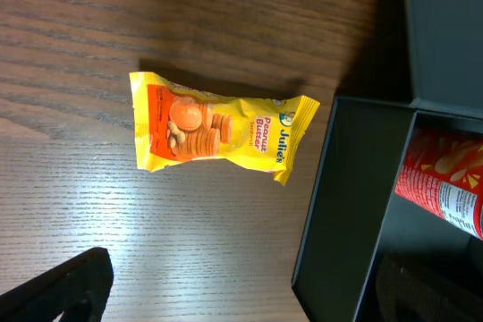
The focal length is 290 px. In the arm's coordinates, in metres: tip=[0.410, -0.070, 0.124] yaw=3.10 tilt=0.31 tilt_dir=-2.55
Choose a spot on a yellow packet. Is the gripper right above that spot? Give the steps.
Yellow packet: at (196, 124)
Where the gripper would land: (196, 159)
Gap right in the picture ~ -0.002 m
Gap up in the picture ~ 0.031 m
Picture right, in the arm's axes = (cos(yaw), sin(yaw)) = (cos(3.10), sin(3.10)) = (-0.999, 0.042)
Picture up, in the arm's axes = (-sin(yaw), cos(yaw)) = (-0.042, -0.999)
Move = gap right * picture right + gap up * picture up = -0.002 * (-0.999, 0.042) + 0.031 * (-0.042, -0.999) = (0.001, -0.031) m
Goal = tip + move = (0.410, -0.070) + (0.001, -0.031) = (0.411, -0.101) m
Length of the move = sqrt(0.001**2 + (-0.031)**2) = 0.031 m
Lined up (within 0.02 m)? 0.031 >= 0.02, so no
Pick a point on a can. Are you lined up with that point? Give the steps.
Can: at (461, 179)
Where the gripper would land: (196, 159)
Gap right in the picture ~ 0.154 m
Gap up in the picture ~ 0.000 m
Picture right, in the arm's axes = (cos(yaw), sin(yaw)) = (cos(3.10), sin(3.10)) = (-0.999, 0.042)
Picture up, in the arm's axes = (-sin(yaw), cos(yaw)) = (-0.042, -0.999)
Move = gap right * picture right + gap up * picture up = 0.154 * (-0.999, 0.042) + 0.000 * (-0.042, -0.999) = (-0.154, 0.006) m
Goal = tip + move = (0.410, -0.070) + (-0.154, 0.006) = (0.256, -0.064) m
Length of the move = sqrt((-0.154)**2 + 0.006**2) = 0.154 m
Lined up (within 0.02 m)? 0.154 >= 0.02, so no
